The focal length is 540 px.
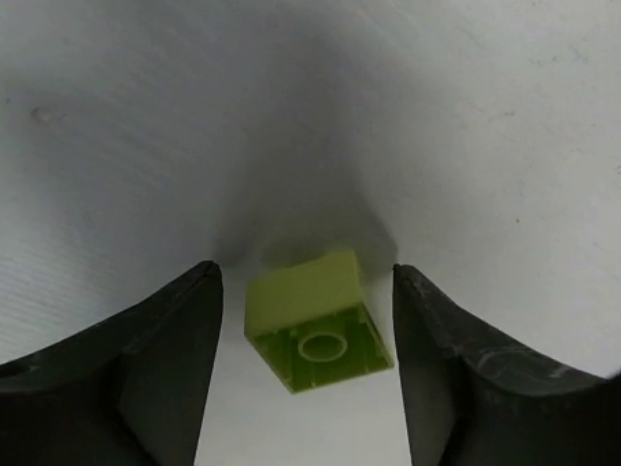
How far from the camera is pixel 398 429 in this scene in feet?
0.733

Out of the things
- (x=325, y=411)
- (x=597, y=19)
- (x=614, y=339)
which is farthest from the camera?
(x=325, y=411)

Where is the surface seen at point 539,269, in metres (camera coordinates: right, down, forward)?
(0.070, 0.011, 0.162)

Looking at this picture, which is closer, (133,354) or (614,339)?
(133,354)

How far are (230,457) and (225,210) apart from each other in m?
0.137

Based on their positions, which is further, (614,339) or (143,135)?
(614,339)

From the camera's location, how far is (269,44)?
0.365 feet

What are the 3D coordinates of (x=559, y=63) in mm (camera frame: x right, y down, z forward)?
(56, -38, 117)

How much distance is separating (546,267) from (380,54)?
89mm

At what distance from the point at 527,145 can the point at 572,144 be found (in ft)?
0.038

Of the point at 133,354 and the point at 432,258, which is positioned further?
the point at 432,258

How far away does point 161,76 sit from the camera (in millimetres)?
115

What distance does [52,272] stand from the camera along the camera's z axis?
153mm

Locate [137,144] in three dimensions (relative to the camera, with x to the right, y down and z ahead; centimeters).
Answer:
(-4.0, -2.1, 12.6)

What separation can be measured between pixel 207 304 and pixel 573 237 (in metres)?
0.105

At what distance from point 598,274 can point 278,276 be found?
0.100 m

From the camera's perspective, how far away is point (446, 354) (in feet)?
0.275

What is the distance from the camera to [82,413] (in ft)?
0.218

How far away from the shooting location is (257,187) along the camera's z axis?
0.136 metres

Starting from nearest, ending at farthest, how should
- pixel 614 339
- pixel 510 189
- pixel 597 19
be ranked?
pixel 597 19 → pixel 510 189 → pixel 614 339

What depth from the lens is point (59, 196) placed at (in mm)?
135

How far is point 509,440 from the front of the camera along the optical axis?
2.03 inches

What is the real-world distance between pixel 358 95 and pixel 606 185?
0.243ft
